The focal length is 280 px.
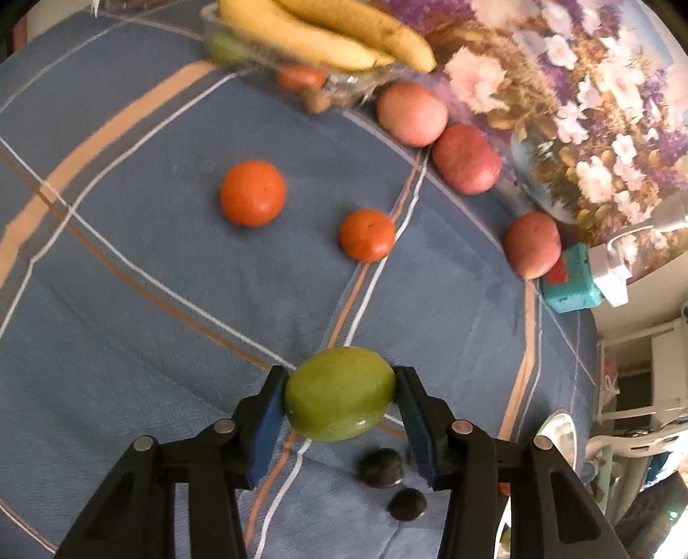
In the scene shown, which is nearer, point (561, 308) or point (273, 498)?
point (273, 498)

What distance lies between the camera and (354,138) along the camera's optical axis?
229mm

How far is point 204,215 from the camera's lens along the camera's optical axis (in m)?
0.151

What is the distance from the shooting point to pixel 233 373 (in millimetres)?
134

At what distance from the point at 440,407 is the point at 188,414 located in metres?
0.120

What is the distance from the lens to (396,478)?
14.0 cm

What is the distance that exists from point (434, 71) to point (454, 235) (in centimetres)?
19.2

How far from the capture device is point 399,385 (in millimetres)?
104

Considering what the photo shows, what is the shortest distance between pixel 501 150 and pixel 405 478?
0.358 meters

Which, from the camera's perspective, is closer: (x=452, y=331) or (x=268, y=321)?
(x=268, y=321)

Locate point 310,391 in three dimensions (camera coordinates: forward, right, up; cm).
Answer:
(9.2, -1.2, -3.9)

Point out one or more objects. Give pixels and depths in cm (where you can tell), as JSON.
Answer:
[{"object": "clear tray", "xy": [224, 34]}, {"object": "teal box", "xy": [572, 280], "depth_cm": 29.0}, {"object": "flower painting", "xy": [565, 89]}, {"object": "blue checked cloth", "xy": [128, 250], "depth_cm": 12.4}, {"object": "green fruit", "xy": [339, 394], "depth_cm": 9.2}]

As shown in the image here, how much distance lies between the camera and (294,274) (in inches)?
6.63

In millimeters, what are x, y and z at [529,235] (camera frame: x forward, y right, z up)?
(264, 206, 52)

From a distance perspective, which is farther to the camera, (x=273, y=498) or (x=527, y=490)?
(x=273, y=498)

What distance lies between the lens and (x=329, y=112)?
22.7cm

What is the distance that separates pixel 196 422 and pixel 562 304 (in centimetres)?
44.0

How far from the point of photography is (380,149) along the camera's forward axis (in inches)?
9.44
